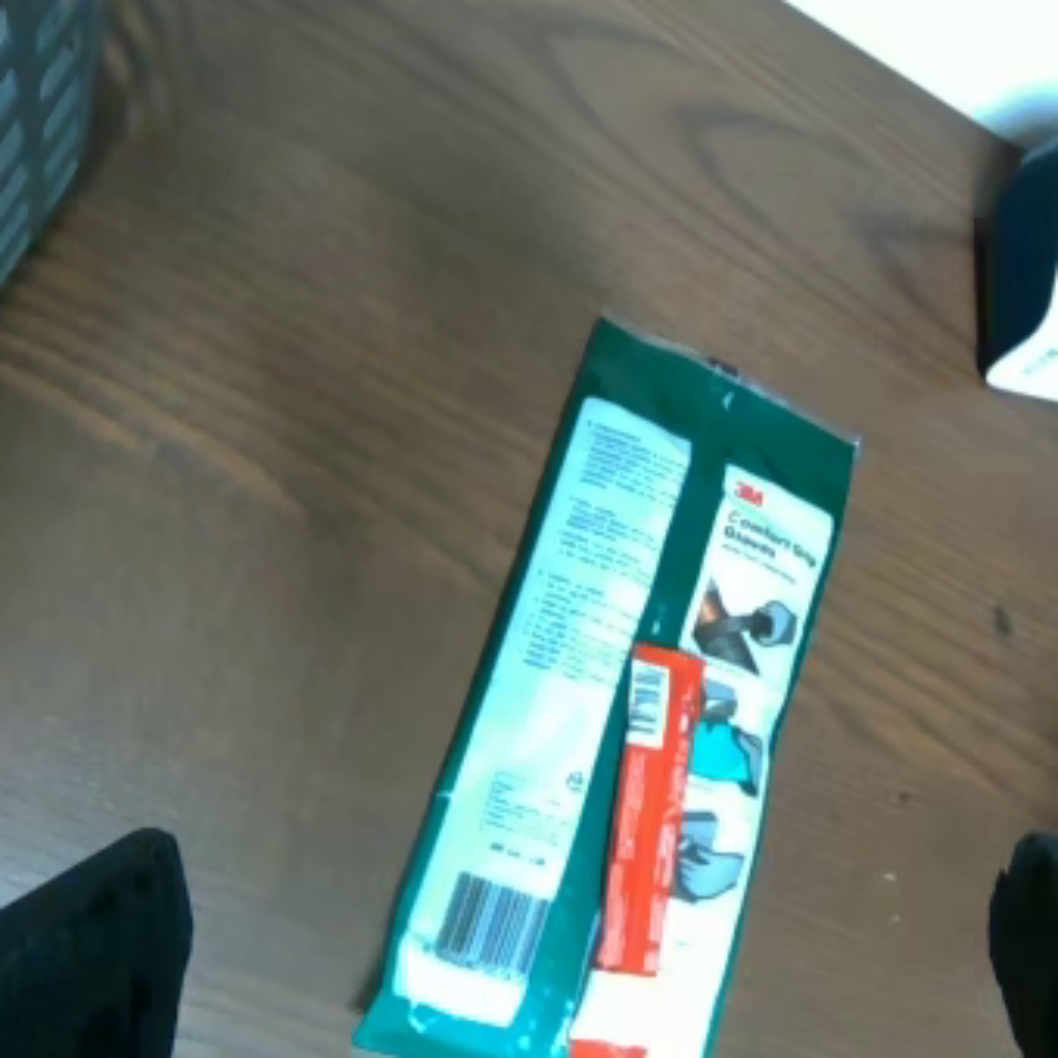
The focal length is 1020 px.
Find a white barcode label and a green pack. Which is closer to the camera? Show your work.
White barcode label: at (496, 916), depth ≈ 36.7 cm
Green pack: at (695, 483), depth ≈ 43.5 cm
Comparison: 36.7 < 43.5
Answer: white barcode label
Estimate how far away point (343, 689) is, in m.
0.375
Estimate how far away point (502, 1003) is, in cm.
36.2
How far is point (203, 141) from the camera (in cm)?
39.4
